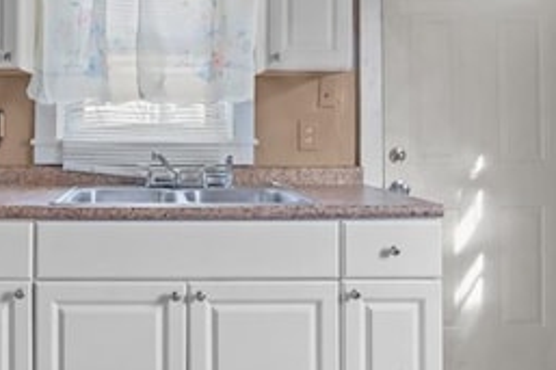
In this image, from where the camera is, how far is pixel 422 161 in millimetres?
2847

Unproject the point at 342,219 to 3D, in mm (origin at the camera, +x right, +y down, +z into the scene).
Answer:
(179, 96, 2046)

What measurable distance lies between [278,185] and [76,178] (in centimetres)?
81

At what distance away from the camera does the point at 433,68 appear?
281 centimetres

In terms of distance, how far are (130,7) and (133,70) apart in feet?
0.81

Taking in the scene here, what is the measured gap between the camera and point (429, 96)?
282cm

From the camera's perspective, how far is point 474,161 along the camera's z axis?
2.88 meters

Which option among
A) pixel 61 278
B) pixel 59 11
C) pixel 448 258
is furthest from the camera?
pixel 448 258

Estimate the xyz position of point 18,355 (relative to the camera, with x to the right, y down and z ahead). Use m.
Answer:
(-0.77, 0.51, 1.88)

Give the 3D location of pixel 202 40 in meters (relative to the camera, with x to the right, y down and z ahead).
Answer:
(-0.29, -0.56, 2.46)

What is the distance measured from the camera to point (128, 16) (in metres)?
2.41

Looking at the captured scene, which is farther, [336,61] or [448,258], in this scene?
[448,258]

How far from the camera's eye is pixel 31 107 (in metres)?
2.49

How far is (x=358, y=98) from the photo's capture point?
2765 millimetres

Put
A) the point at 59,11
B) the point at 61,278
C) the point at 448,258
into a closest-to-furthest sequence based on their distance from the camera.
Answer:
the point at 61,278, the point at 59,11, the point at 448,258

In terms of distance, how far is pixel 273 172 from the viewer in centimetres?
268

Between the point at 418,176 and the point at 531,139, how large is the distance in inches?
18.8

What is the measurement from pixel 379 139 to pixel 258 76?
1.83ft

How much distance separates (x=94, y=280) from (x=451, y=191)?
159cm

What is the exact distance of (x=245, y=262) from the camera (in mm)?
1990

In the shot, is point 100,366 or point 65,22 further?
point 65,22

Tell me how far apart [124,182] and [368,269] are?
1026mm

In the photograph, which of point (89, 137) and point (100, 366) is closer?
point (100, 366)
